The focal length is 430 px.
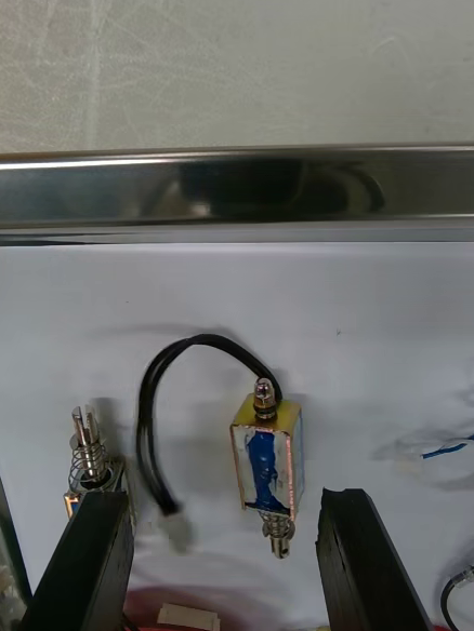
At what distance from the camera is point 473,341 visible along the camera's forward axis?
0.114 metres

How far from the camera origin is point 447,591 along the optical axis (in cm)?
15.0

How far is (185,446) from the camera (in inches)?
4.96

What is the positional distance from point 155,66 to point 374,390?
3.85 inches

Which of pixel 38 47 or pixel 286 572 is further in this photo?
pixel 286 572

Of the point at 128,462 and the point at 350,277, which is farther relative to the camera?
the point at 128,462

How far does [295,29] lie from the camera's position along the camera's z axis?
0.086 meters

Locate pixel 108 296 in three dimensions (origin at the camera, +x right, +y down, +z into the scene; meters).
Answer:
(-0.032, -0.005, 0.107)

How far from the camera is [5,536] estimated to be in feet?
0.455

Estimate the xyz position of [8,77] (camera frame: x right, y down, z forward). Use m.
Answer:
(-0.050, -0.052, 0.089)

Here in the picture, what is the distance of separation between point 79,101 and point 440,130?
0.081 m

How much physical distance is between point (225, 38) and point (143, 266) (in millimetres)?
53

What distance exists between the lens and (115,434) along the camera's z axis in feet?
0.406

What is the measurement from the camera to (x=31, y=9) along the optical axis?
0.084 meters

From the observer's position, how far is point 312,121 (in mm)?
94

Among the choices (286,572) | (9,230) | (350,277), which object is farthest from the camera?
(286,572)

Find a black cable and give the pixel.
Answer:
(205, 340)

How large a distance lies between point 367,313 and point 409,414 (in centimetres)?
3.5
